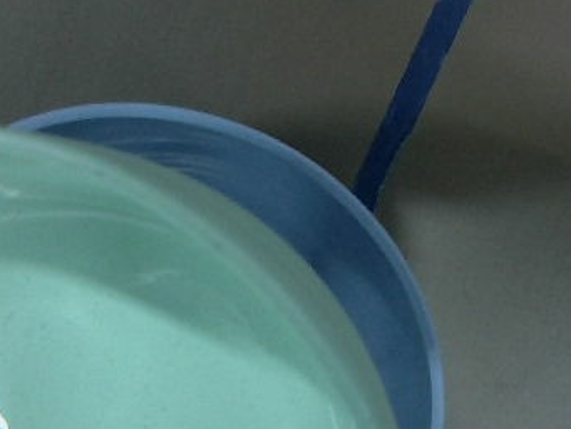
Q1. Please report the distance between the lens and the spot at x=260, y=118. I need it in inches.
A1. 9.8 inches

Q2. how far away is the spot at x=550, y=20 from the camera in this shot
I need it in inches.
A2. 9.3 inches

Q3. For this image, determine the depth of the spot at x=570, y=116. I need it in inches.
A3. 9.5 inches

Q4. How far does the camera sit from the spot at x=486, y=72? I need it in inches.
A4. 9.5 inches

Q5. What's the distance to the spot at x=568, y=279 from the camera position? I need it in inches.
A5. 10.0 inches

